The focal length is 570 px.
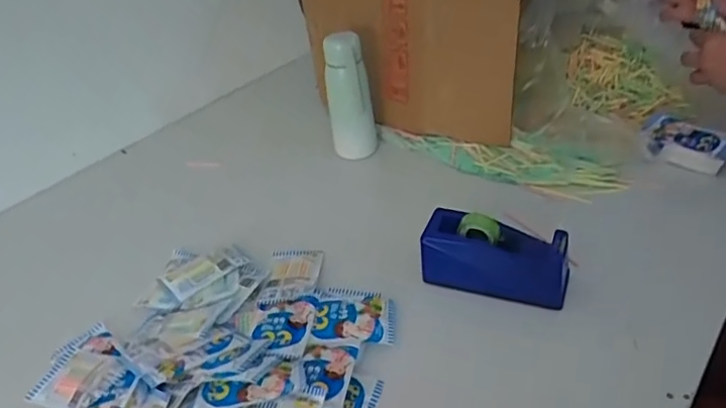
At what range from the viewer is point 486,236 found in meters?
0.589

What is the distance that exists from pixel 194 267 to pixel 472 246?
0.329m

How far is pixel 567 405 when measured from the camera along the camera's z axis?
61.8 centimetres

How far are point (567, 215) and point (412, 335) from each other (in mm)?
261

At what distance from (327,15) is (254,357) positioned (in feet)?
1.836

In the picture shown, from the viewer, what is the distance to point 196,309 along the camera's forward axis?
2.014 ft

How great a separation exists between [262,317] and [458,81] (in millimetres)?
637

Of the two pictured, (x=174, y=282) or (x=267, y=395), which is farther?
(x=174, y=282)

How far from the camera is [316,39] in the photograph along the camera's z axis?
3.140 ft

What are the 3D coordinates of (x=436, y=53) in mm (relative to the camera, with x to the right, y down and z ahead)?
(117, -239, 898)

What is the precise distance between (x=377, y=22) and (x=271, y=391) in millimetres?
562

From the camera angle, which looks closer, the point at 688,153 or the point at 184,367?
the point at 184,367

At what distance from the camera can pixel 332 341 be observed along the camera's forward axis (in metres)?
0.564

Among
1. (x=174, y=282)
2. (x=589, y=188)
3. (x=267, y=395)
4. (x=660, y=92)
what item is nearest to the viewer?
(x=267, y=395)

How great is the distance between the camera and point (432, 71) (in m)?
0.959

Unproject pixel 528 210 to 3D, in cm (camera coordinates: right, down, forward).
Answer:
(21.9, 0.9, 75.2)

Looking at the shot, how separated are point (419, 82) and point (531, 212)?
36.0 cm

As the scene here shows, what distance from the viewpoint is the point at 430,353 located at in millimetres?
622

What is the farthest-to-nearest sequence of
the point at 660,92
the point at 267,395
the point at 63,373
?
the point at 660,92 > the point at 63,373 > the point at 267,395

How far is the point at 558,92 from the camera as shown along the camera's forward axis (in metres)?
0.888

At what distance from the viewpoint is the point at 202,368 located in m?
0.519

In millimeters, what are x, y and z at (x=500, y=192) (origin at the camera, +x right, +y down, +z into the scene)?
(186, -16, 768)

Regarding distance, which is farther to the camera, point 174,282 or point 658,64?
point 658,64
